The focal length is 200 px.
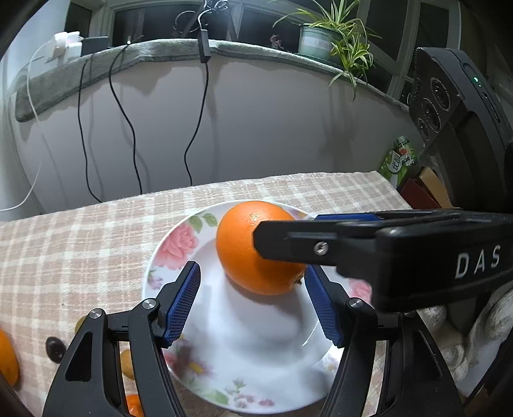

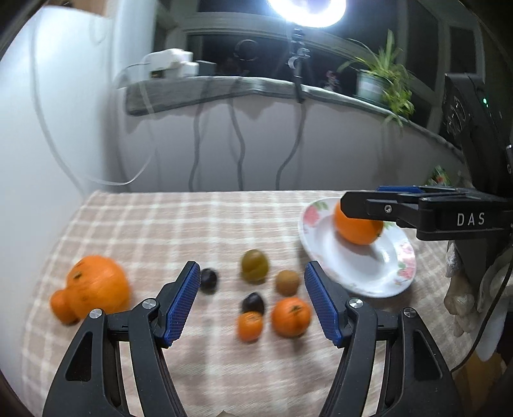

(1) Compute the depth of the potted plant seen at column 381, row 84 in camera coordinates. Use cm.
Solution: 42.2 cm
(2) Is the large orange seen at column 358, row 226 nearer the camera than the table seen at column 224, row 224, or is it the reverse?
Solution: The large orange
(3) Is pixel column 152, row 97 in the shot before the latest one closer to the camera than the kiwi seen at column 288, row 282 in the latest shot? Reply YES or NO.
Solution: NO
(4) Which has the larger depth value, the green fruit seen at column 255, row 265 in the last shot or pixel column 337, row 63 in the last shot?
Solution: Pixel column 337, row 63 in the last shot
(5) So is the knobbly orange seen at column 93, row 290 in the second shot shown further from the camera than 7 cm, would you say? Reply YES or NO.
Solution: YES
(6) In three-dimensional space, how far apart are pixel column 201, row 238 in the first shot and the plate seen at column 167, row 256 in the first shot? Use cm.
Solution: 3.6 cm
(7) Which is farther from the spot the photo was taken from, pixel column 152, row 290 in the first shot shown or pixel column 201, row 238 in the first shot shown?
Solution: Pixel column 201, row 238 in the first shot shown
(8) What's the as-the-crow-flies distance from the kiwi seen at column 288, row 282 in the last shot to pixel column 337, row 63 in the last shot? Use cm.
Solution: 134.3 cm
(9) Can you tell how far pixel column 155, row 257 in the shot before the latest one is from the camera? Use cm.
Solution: 13.1 cm
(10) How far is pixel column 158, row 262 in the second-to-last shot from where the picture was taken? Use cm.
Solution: 13.1 cm
